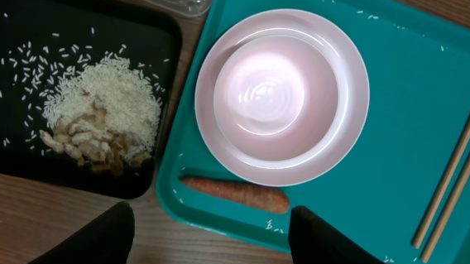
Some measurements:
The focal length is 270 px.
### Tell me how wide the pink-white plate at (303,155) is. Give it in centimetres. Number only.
18.6

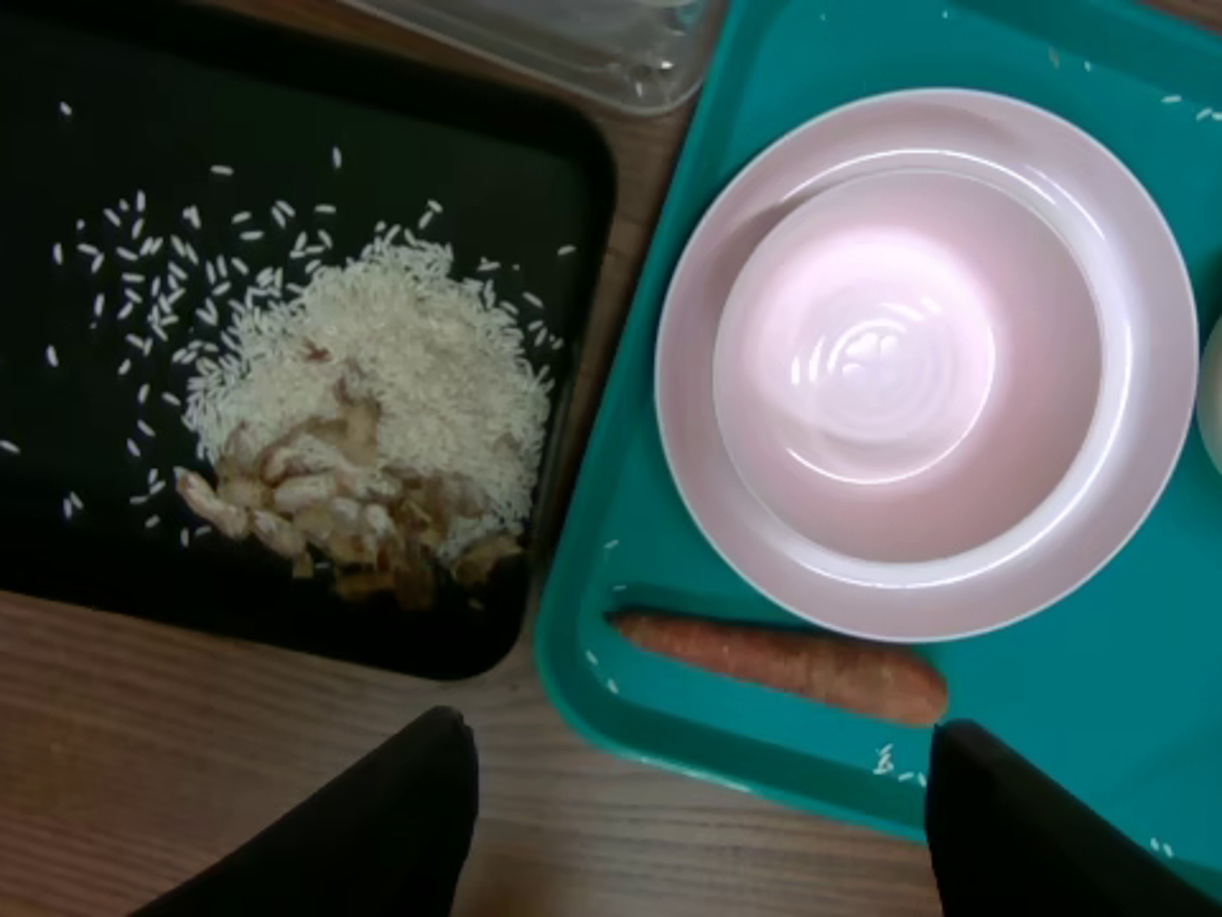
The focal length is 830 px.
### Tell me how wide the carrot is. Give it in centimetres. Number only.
2.2

